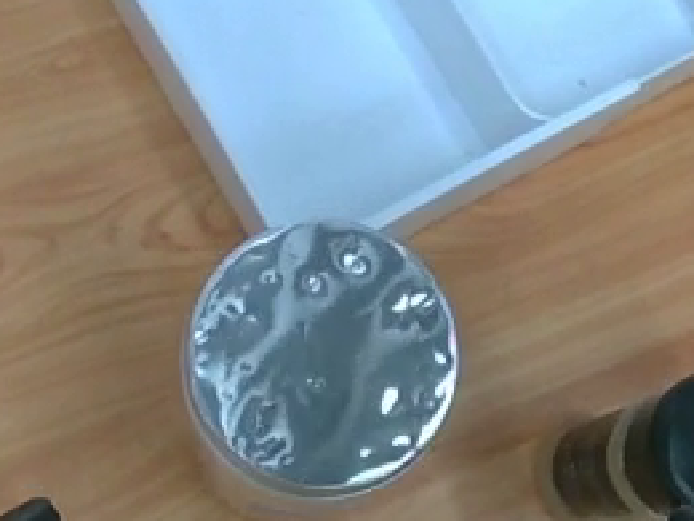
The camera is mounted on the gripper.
Quick one: depth of the spot at pixel (233, 519) (centimetres)? Around 34.5 cm
camera to the spot at pixel (97, 6) distance pls
Give it in centimetres. Around 38.9 cm
Find the distance between the spot at pixel (188, 142) and the camera. Give it in centimetres. Around 37.9 cm
How far away from the viewer does the spot at pixel (351, 129) sit (centimetres)? Around 38.4 cm
In this picture, how far from the camera is the spot at pixel (532, 426) (centimetres)? Around 36.6 cm
Tell me the distance from the viewpoint to the spot at pixel (145, 295). Give it in centimetres. Around 36.2 cm
For this image, determine the depth of the spot at pixel (487, 132). Give it in centimetres. Around 38.2 cm
